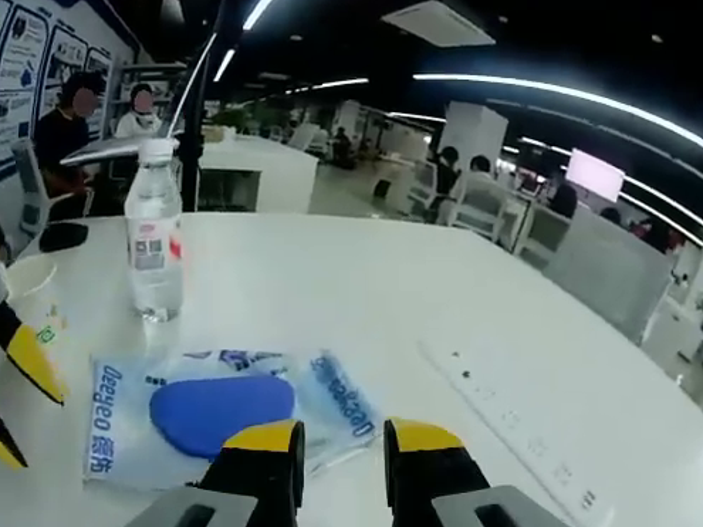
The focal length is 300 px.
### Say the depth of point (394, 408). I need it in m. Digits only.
0.24

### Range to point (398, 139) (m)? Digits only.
5.05

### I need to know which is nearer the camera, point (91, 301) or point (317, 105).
point (91, 301)

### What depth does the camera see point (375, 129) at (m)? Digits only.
5.11

